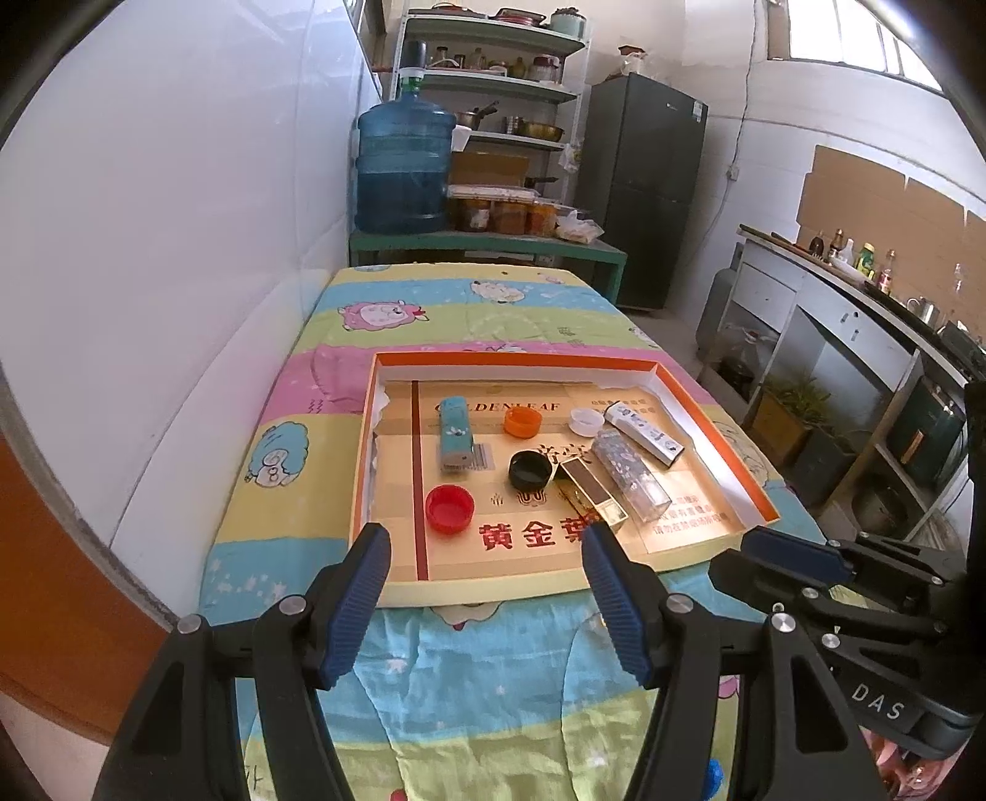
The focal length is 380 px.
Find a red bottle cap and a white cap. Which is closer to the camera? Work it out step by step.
Red bottle cap: at (450, 507), depth ≈ 24.3 cm
White cap: at (583, 421), depth ≈ 31.4 cm
Comparison: 24.3 < 31.4
Closer to the camera: red bottle cap
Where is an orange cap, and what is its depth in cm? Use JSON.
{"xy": [522, 421], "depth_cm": 31.2}
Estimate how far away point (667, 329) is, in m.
2.039
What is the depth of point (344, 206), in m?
0.747
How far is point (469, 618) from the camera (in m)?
0.189
